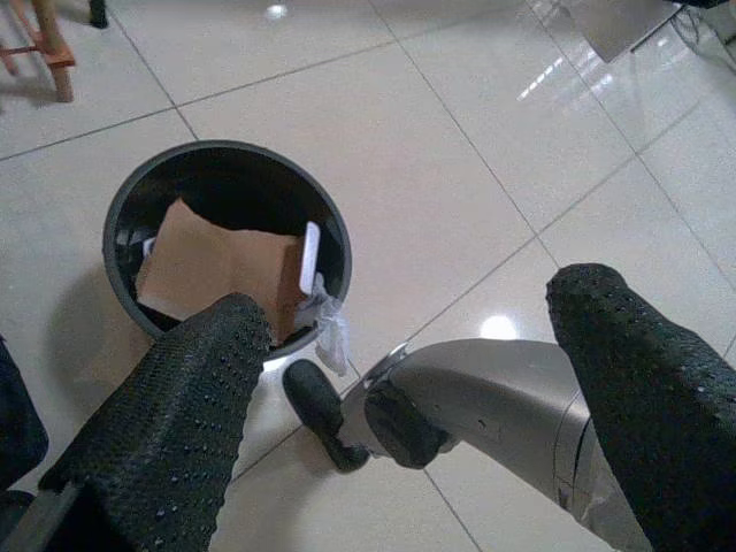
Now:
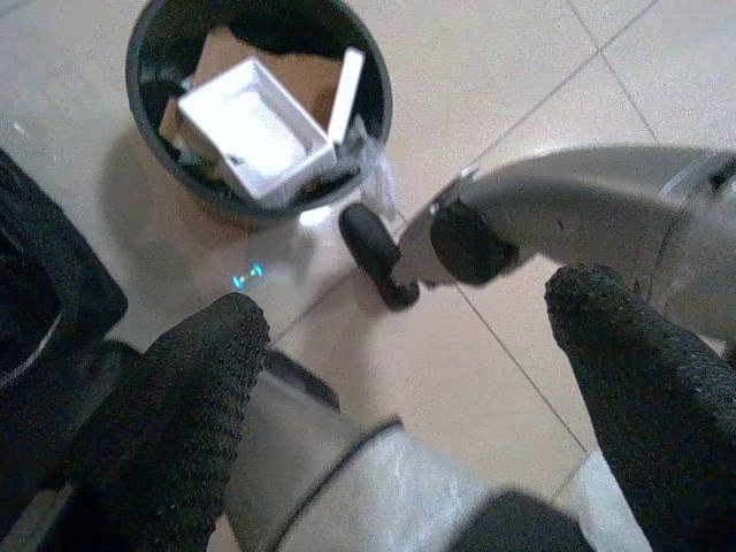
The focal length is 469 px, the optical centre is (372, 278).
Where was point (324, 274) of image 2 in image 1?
[269, 428]
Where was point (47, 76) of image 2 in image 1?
[26, 212]
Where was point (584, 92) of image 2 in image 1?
[525, 268]
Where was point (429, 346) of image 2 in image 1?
[375, 514]
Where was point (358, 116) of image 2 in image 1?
[319, 275]
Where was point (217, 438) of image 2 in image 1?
on the gripper
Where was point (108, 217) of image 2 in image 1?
[51, 351]
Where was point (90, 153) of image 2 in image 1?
[49, 286]
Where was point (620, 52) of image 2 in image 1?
[553, 238]
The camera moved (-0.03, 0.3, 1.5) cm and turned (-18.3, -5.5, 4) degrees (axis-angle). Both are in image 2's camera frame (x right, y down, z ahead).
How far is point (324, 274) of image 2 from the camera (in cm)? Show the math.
In image 1: (269, 428)
Lens distortion: small
Without the rotation = (269, 428) rotated by (18.3, 5.5, -4) degrees = (324, 277)
Shift in y = 277 - 274 = 3 px, too small to triangulate
Depth by eye: about 68.6 cm
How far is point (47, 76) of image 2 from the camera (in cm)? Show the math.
In image 1: (26, 212)
Lens distortion: small
Without the rotation = (26, 212) rotated by (18.3, 5.5, -4) degrees = (55, 81)
Shift in x = 55 - 47 = 8 px, too small to triangulate
Depth by eye: about 58.8 cm
